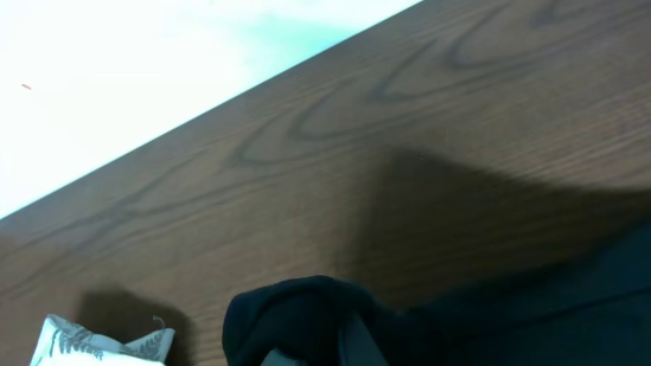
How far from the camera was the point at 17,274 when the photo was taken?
57.9 cm

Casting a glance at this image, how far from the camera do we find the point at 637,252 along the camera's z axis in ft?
1.01

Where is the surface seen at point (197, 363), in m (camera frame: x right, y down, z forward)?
(-0.144, 0.203, 0.424)

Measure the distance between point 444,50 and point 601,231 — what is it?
25.4 cm

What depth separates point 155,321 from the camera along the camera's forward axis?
0.46 meters

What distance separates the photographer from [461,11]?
470mm

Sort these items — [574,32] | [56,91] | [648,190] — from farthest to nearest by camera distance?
[56,91], [574,32], [648,190]

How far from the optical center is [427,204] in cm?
40.0

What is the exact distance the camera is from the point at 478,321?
0.32 metres

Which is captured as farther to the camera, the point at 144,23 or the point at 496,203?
the point at 144,23

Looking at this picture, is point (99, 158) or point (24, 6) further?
point (99, 158)

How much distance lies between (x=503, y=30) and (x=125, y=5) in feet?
1.35

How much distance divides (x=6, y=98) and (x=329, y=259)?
431 millimetres

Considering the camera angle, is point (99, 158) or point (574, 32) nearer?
point (574, 32)

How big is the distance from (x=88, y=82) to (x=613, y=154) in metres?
0.57

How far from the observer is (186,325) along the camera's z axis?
44.6cm

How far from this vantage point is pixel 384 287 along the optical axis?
15.14 inches

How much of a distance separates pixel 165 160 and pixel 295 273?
0.27 meters

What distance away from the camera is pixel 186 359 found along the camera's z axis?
430 millimetres

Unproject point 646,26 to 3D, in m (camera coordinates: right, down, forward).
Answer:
(0.319, -0.155, 0.389)

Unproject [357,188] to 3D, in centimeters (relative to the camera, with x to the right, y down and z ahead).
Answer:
(3.6, 0.7, 43.4)

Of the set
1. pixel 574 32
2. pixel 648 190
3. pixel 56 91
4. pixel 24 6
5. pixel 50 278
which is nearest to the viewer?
pixel 648 190

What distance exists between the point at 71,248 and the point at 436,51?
57.8 centimetres
